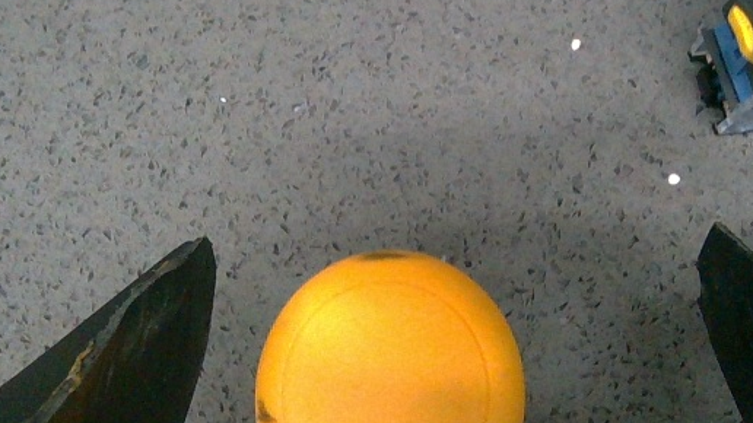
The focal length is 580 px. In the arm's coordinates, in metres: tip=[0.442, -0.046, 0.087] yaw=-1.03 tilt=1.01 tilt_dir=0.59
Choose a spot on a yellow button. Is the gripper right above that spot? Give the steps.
Yellow button: pixel (391, 362)
Where the gripper would land: (444, 252)
Gap right in the image ≈ -0.007 m
Gap up in the image ≈ -0.020 m
Image right, in the arm's axes = (cos(yaw), sin(yaw)) = (cos(-1.03), sin(-1.03)) = (0.515, -0.857)
Image up, in the arm's axes = (-sin(yaw), cos(yaw)) = (0.857, 0.515)
Move = gap right × image right + gap up × image up = -0.007 × (0.515, -0.857) + (-0.020) × (0.857, 0.515) = (-0.021, -0.004) m
New position = tip + move = (0.442, -0.046) + (-0.021, -0.004) = (0.421, -0.050) m
Length of the move = √((-0.021)² + (-0.004)²) = 0.021 m
Lined up (within 0.02 m)? 0.021 ≥ 0.02, so no
